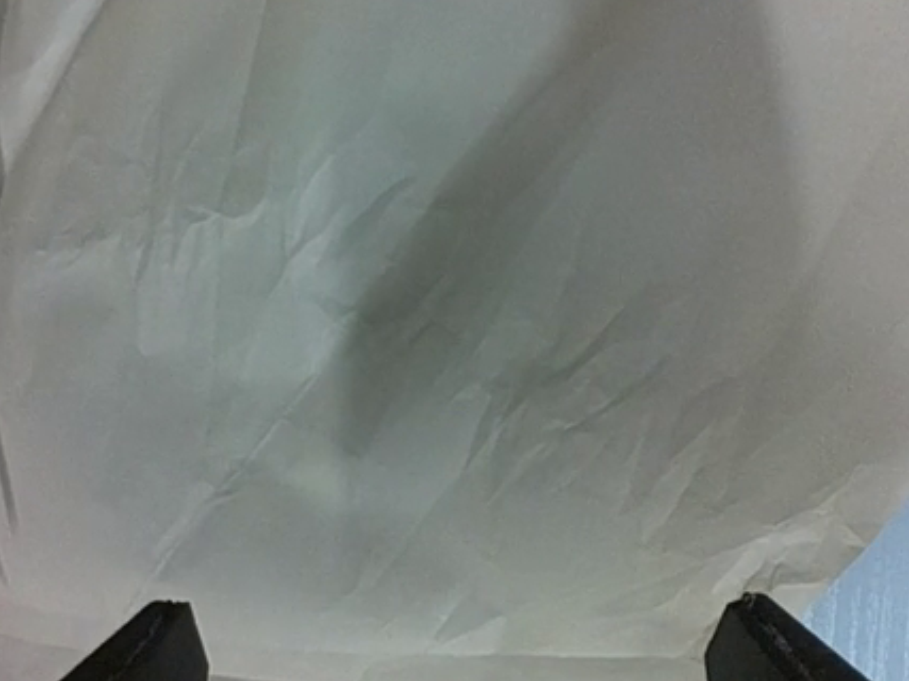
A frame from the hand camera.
Question: how far left right up down to get on the paper at (x=482, y=205)
I need it in cm.
Answer: Slide 0.4 cm right and 2.5 cm up.

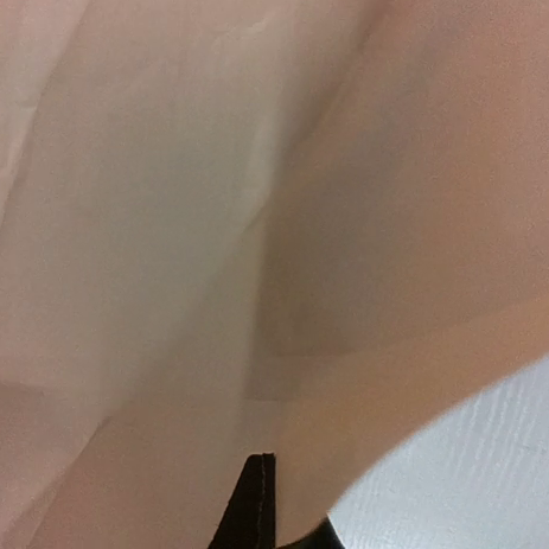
Question: how far left right up down to get on the tan paper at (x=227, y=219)
I need it in cm.
Answer: Slide 1.9 cm left and 3.5 cm up.

